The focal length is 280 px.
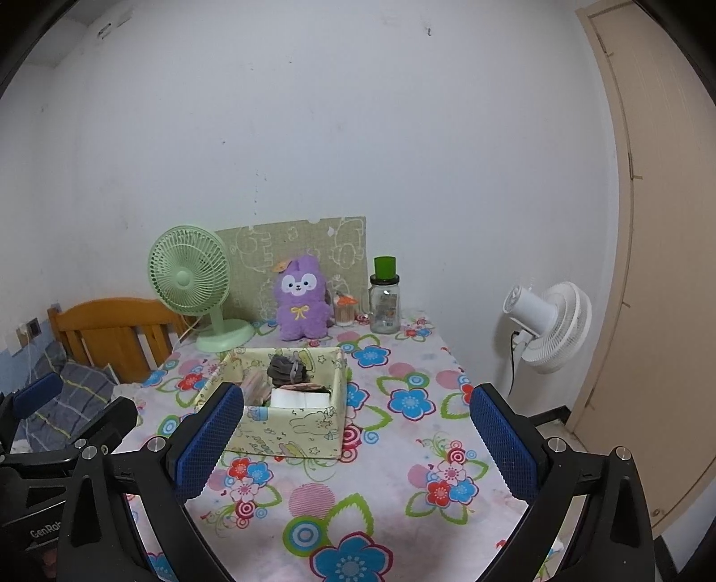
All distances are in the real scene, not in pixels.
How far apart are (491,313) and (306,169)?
0.72 metres

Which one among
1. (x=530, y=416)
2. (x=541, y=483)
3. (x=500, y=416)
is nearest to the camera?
(x=541, y=483)

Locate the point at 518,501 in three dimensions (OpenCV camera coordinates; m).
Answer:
(0.200, 0.239, 0.232)

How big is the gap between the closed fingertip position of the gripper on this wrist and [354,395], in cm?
36.0

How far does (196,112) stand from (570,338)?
1224 millimetres

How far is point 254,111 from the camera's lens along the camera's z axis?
58.6 centimetres

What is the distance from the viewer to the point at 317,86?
57.3 cm

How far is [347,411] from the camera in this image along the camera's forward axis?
1.416ft

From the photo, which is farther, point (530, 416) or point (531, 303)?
point (530, 416)

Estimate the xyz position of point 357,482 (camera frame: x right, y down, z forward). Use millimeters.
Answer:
(3, 223, 299)

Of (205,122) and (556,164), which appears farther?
(556,164)

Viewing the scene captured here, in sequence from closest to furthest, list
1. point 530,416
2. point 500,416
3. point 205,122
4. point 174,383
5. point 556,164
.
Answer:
point 500,416
point 174,383
point 205,122
point 556,164
point 530,416

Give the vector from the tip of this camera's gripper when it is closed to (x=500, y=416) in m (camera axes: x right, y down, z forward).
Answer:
(0.052, 0.003, -0.044)

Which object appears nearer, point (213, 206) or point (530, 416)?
point (213, 206)

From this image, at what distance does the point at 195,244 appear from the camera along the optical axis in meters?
0.50

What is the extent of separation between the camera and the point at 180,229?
48.7cm

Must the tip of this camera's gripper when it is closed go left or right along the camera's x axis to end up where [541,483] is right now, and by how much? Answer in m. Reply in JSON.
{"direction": "right", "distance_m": 0.054}

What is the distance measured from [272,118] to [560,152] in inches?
37.17

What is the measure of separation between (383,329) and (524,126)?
2.606 ft

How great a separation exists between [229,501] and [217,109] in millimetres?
904

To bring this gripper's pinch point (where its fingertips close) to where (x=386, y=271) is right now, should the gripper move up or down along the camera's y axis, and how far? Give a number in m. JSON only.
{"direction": "up", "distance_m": 0.119}

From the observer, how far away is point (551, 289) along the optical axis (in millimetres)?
705

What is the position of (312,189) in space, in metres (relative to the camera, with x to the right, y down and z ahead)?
(-0.115, -0.313, 0.685)

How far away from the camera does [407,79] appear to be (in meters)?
0.57

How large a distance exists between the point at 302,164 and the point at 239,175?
181mm

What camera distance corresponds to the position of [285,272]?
0.71m

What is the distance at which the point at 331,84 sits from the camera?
0.57 meters
